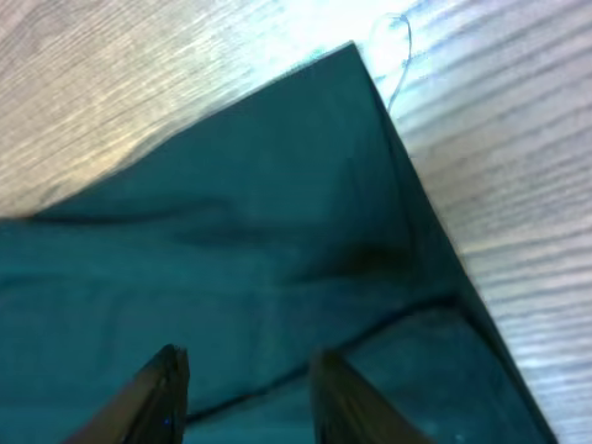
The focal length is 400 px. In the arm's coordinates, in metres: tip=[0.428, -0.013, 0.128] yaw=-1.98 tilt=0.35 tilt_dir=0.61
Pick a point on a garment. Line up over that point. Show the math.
Garment: at (227, 258)
Spot straight below the gripper: (320, 227)
Offset right in the picture ≈ -0.054 m
Offset up in the picture ≈ -0.024 m
Picture right, in the arm's axes = (cos(yaw), sin(yaw)) = (cos(-1.98), sin(-1.98)) = (-0.398, -0.917)
Picture up, in the arm's axes = (-sin(yaw), cos(yaw)) = (0.917, -0.398)
Move = offset right · picture right + offset up · picture up = -0.054 · (-0.398, -0.917) + (-0.024) · (0.917, -0.398) = (-0.001, 0.059) m
Target = tip + move = (0.428, -0.013) + (-0.001, 0.059) = (0.427, 0.046) m
Length of the move = √((-0.001)² + 0.059²) = 0.059 m
Already lined up (within 0.02 m)? 0.059 ≥ 0.02, so no
